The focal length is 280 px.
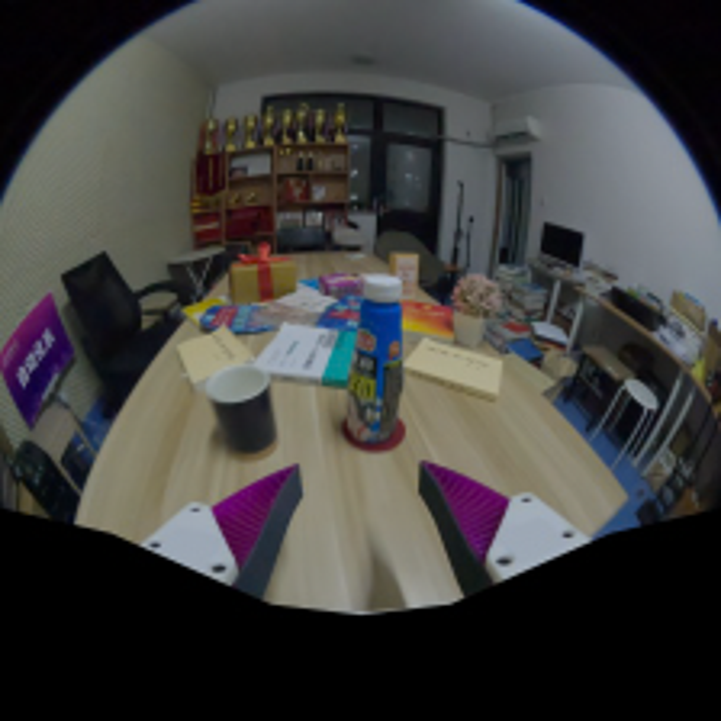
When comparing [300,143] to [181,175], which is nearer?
[181,175]

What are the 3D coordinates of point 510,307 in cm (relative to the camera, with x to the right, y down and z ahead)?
(124.2, -43.3, 210.5)

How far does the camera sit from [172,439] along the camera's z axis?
0.34 metres

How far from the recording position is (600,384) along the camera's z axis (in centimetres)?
154.2

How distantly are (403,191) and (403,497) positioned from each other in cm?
364.0

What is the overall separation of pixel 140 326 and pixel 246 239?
6.398 ft

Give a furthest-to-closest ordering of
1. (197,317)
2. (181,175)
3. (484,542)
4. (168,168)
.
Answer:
1. (181,175)
2. (168,168)
3. (197,317)
4. (484,542)

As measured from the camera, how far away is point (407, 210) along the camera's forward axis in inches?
127.28

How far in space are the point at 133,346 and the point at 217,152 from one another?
2.48 m

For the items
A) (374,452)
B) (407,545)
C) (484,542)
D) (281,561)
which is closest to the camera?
(484,542)

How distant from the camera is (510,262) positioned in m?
3.33

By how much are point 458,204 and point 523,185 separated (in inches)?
38.82

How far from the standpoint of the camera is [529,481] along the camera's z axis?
29.9cm

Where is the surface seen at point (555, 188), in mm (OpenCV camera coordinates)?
(1981, -1752, 1920)

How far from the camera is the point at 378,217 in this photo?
3224 millimetres

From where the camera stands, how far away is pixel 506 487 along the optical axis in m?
0.30

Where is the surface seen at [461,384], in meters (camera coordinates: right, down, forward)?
(0.180, 0.046, 0.485)

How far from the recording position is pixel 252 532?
0.269ft

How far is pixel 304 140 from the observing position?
7.592ft

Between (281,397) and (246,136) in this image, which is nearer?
(281,397)

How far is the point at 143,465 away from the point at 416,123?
13.196ft

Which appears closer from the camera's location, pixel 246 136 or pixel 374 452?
pixel 374 452

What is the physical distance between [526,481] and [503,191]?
13.371 ft
